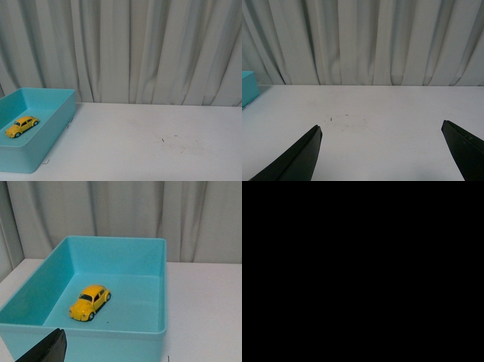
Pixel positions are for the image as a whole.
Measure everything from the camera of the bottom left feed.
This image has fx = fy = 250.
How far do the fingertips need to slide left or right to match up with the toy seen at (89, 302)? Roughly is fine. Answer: 105 mm left
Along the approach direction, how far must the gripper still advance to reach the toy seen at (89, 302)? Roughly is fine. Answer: 311 mm
